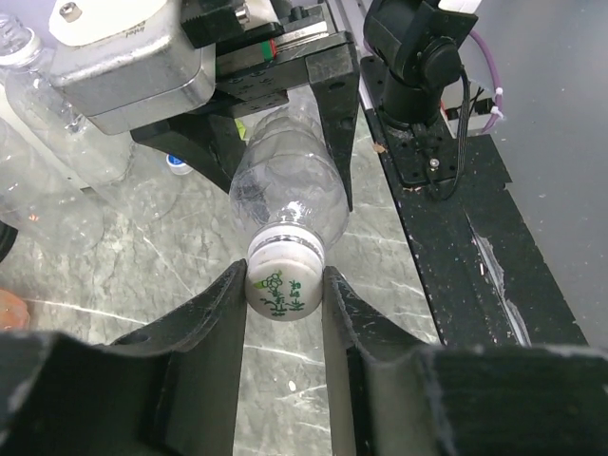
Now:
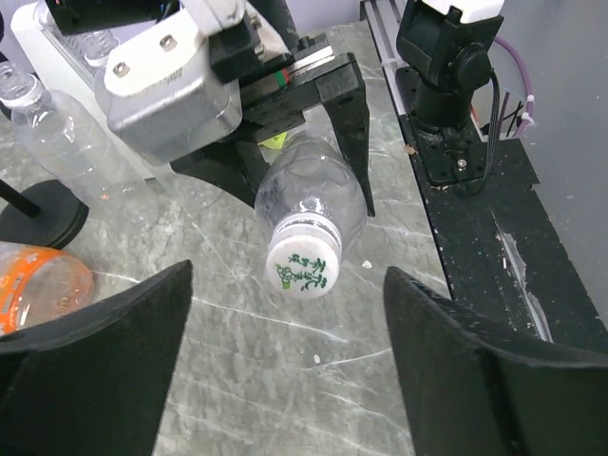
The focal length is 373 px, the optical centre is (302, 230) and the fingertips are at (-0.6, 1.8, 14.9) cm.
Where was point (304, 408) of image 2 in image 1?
[281, 443]
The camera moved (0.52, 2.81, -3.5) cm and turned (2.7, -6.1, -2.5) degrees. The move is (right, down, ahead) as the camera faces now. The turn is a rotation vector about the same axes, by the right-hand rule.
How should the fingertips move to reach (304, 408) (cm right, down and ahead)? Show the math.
Match in image 1: (281, 443)
Lens distortion: small
Corrected for the turn = (281, 443) rotated by (-2.7, 6.1, 2.5) degrees = (311, 466)
Parallax in y = 466 - 408 = 58 px
Pixels from centre = 466 - 230 = 236 px
Depth = (focal length · move down - pixels from centre · move ahead) / parallax = (373 · 2.81 - 236 · (-3.5)) / 58 = (1048.13 - (-826)) / 58 = 1874.13 / 58 = 32.3 cm
Right of the camera ≈ 0.1 cm
Down from the camera ≈ 15.6 cm
From the fingertips = (right, down, depth) - fingertips = (0.1, 15.6, 32.3) - (-0.6, 1.8, 14.9) = (0.7, 13.8, 17.4) cm
Is that point where the fingertips would close? no
